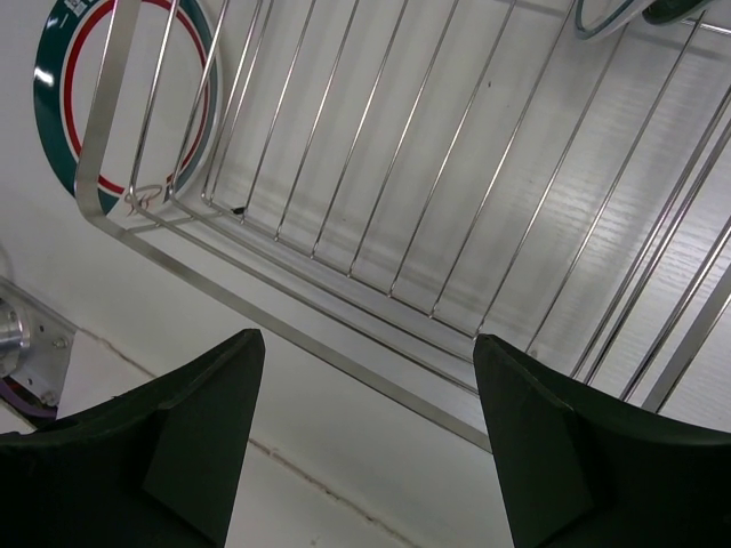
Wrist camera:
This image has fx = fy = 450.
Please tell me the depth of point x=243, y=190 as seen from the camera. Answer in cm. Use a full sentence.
In this image, the depth of point x=243, y=190 is roughly 34.2 centimeters.
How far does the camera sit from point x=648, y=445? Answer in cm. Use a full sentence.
In camera coordinates, point x=648, y=445 has a depth of 5.8 centimeters.
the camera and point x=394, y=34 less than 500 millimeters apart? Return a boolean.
true
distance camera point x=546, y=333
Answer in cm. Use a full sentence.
Looking through the camera, point x=546, y=333 is about 27.7 centimeters away.
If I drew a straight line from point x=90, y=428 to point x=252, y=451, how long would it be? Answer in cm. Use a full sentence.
A string stretched from point x=90, y=428 to point x=252, y=451 would measure 31.6 centimeters.
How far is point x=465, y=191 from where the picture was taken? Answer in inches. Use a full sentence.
In camera coordinates, point x=465, y=191 has a depth of 11.2 inches.
